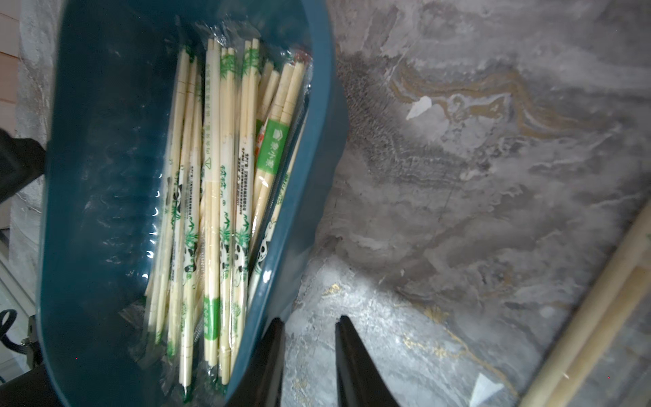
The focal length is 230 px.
how far away is the surface at (533, 205) from the camera in this shot
Around 98 millimeters.
how far away is the surface at (258, 333) from the camera in this shot
Around 74 millimeters.
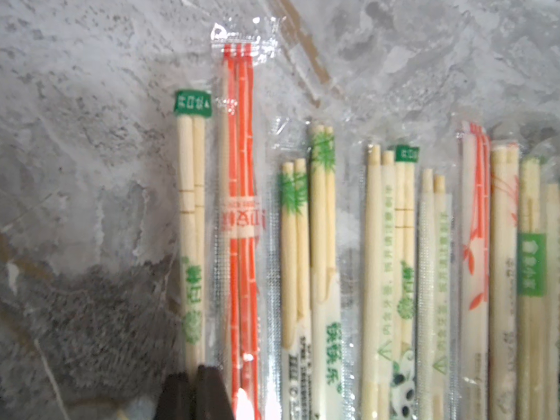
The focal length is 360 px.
how far away is the surface at (538, 80) from the camera in this shot
Around 203 millimeters.
how far away is the surface at (467, 123) from the camera in this shot
Around 171 millimeters.
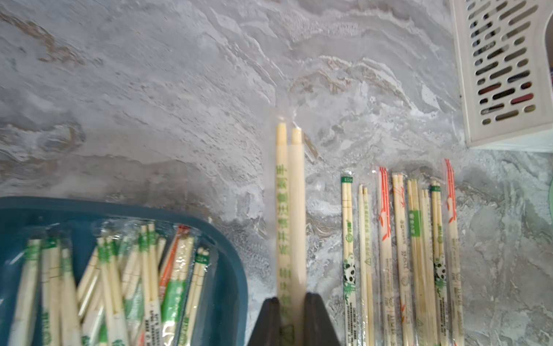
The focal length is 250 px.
how far away is the surface at (54, 61) from the camera in this shot
Around 194 millimeters.
how far away is the surface at (291, 266) from the camera in this shot
Around 85 millimeters.
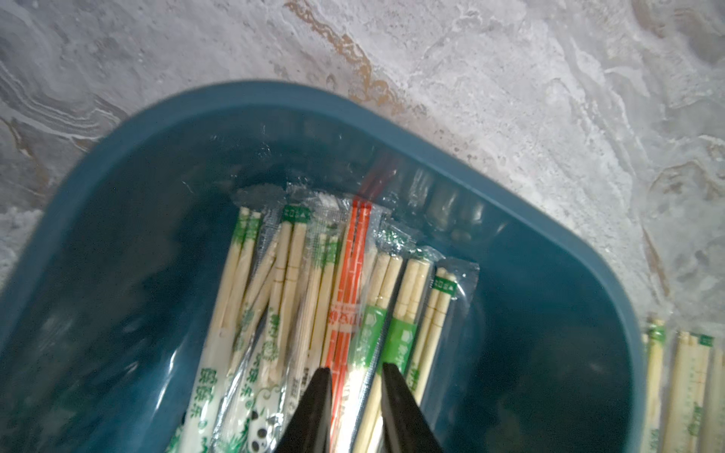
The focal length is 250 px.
how far away is the surface at (525, 161) from the camera in this shot
Around 142 millimeters.
how far away is the surface at (305, 337) from the camera in this shot
Around 107 millimeters.
